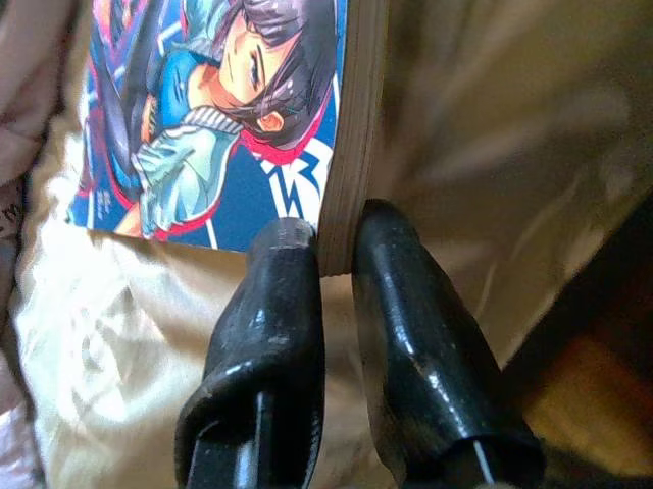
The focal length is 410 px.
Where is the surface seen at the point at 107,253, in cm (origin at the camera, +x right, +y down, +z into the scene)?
(-11.7, 0.7, 22.4)

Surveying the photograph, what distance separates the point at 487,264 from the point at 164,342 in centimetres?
13.2

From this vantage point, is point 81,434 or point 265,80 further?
point 81,434

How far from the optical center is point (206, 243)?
14.7 cm

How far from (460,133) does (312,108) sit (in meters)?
0.045

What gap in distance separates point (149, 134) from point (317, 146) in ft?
0.345

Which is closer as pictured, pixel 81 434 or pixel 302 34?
pixel 302 34

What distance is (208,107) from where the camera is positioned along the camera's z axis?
148 mm

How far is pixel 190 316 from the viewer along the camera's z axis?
159 mm

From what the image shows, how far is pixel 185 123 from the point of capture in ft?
0.520

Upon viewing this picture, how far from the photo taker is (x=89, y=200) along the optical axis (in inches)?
8.59

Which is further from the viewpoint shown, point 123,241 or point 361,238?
point 123,241

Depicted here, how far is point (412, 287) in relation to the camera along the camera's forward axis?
6.5cm

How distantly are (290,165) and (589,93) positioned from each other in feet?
0.313

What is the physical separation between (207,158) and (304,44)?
0.189ft

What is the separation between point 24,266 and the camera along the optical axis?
0.324 metres

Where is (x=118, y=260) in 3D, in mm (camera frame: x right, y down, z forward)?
(-105, 10, 211)

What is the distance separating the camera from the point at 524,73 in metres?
0.115

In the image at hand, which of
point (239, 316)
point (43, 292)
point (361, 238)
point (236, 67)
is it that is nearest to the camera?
point (239, 316)

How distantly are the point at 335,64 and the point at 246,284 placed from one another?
0.062m

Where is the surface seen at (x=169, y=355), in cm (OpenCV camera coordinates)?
(-6.2, 4.7, 16.8)

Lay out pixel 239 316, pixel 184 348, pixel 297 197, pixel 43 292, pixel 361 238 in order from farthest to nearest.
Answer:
pixel 43 292
pixel 184 348
pixel 297 197
pixel 361 238
pixel 239 316

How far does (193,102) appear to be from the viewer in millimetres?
154
